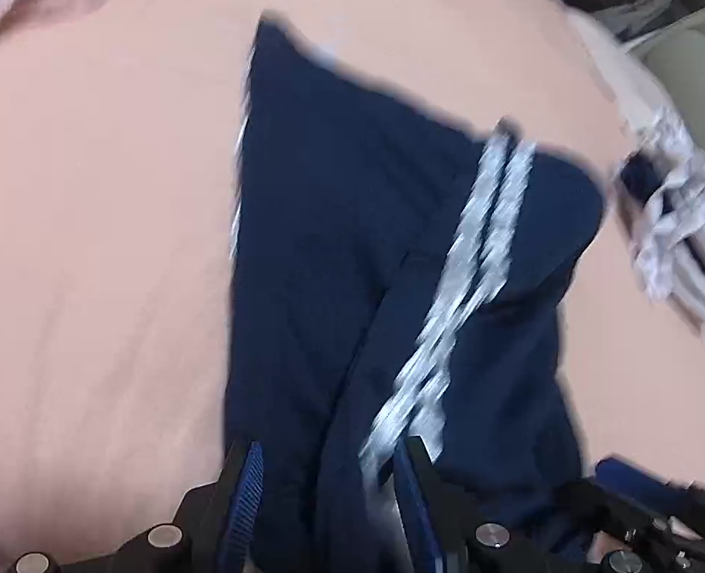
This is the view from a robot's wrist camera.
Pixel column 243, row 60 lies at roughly 21.0cm from the camera.
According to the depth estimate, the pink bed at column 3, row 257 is 11.0cm from the camera.
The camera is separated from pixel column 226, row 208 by 16.3cm.
